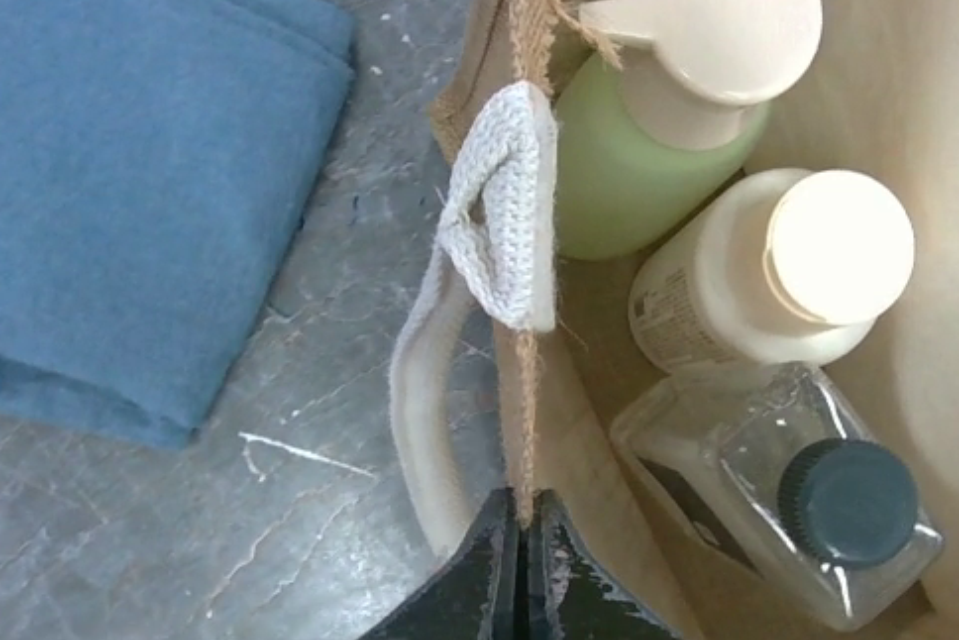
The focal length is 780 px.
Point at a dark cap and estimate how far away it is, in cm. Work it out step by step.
Position in the image: (849, 500)
Opposite edges: (779, 503), (918, 503)
Span in pixels = 918 - 779 = 139 px
True span ≈ 3.6 cm
Distance from the camera = focal length · true span / span in pixels = 780 · 3.6 / 139 = 20.2 cm
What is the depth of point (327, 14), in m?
0.343
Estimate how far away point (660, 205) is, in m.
0.263
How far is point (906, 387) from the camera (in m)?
0.272
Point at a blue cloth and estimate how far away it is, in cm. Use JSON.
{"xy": [117, 106], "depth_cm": 33.6}
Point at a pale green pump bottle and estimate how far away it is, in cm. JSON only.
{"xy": [720, 34], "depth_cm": 19.7}
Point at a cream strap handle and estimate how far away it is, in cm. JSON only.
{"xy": [496, 262], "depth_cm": 11.4}
